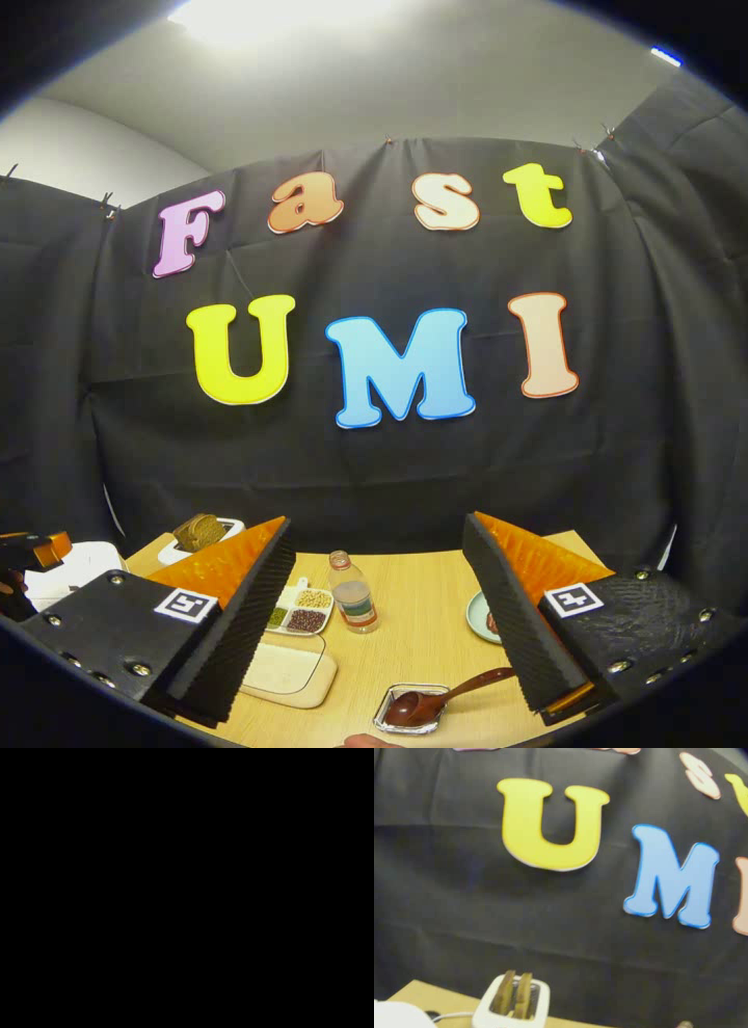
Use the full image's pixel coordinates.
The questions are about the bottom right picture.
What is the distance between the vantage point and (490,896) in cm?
75.9

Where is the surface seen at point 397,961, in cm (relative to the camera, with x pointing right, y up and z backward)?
(-58.8, -30.8, -73.8)

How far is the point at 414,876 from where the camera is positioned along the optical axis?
2.400 feet

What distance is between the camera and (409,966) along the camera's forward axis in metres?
0.744

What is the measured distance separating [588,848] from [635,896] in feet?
0.724

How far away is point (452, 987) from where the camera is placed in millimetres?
765

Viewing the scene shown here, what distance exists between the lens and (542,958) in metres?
0.788

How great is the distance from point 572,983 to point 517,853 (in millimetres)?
508

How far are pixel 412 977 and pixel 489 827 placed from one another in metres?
0.673

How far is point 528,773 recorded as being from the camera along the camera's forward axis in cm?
75.4

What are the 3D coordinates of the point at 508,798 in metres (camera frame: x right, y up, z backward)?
(-0.136, 0.320, -0.748)

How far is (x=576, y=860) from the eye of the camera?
78.1 cm

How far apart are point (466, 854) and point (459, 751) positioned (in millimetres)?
437

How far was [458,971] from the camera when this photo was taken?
0.763 m

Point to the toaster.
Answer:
[510, 1022]
